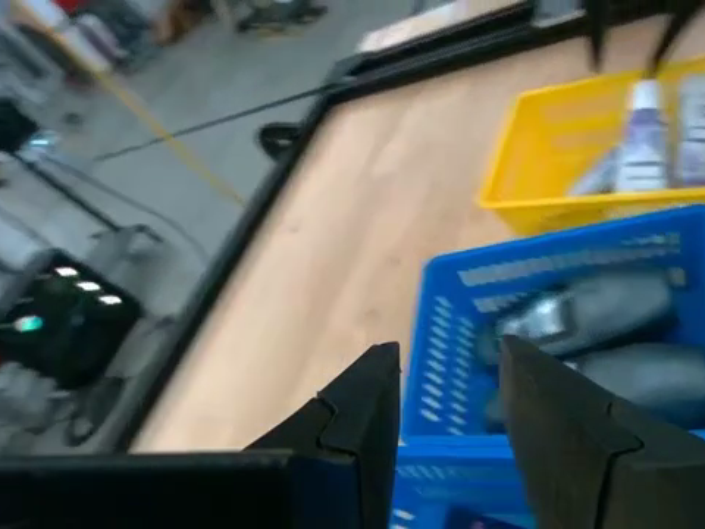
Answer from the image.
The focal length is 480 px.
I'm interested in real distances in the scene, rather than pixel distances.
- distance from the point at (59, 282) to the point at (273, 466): 2.53 m.
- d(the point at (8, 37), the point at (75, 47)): 0.84 m.
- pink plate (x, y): No pink plate in view.
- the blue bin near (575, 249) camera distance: 0.24 m.
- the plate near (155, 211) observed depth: Not in view.
